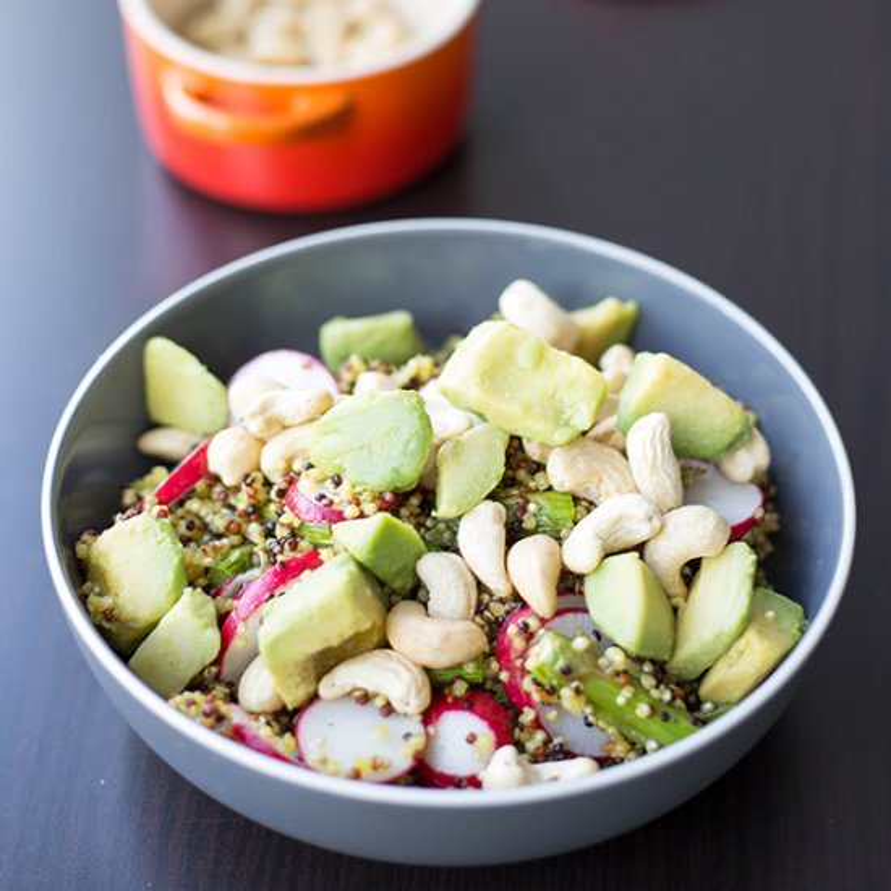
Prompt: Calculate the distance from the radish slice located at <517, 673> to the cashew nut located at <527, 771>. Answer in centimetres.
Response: approx 2.3 centimetres

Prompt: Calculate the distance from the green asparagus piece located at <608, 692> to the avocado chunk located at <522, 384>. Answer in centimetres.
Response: approx 7.3 centimetres

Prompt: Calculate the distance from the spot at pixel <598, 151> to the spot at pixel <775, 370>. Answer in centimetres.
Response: approx 17.7 centimetres

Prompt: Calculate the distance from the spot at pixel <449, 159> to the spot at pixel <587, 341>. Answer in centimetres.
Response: approx 13.9 centimetres

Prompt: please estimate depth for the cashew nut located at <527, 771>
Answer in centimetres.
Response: Looks like 42.0 centimetres.

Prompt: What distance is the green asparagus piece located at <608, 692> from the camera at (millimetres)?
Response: It's 429 millimetres away.

